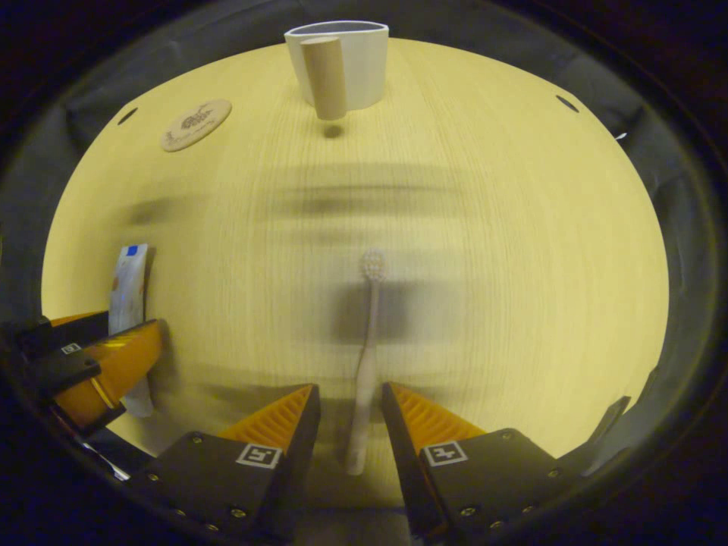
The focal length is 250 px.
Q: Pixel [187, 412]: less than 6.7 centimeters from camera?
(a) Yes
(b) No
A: b
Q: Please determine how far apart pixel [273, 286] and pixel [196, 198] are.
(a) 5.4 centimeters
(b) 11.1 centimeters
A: b
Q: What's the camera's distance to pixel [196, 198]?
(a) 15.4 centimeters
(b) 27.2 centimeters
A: a
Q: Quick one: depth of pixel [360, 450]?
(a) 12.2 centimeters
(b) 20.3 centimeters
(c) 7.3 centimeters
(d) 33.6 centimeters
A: a
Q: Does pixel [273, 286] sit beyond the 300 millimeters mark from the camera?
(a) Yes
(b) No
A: b
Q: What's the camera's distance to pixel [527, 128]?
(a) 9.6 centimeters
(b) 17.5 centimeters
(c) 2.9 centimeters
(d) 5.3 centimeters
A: b
